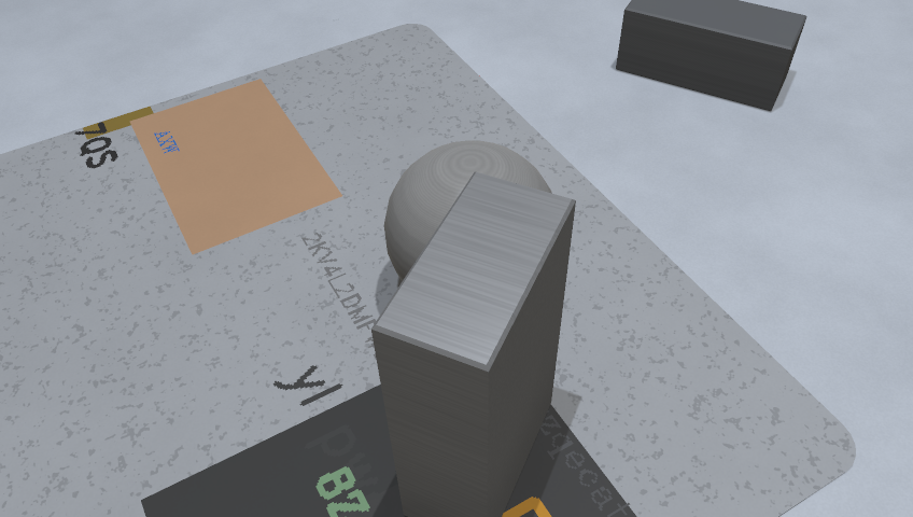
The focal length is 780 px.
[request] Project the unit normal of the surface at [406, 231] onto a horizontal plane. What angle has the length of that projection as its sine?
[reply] Around 62 degrees
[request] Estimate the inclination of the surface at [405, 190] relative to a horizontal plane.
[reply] Around 48 degrees
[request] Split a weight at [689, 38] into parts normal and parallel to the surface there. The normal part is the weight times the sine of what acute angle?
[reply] Around 0 degrees
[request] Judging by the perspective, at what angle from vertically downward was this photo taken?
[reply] Around 42 degrees
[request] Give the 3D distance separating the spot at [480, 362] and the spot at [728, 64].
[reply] Around 0.239 m
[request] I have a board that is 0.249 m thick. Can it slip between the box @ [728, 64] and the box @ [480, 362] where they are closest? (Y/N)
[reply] N
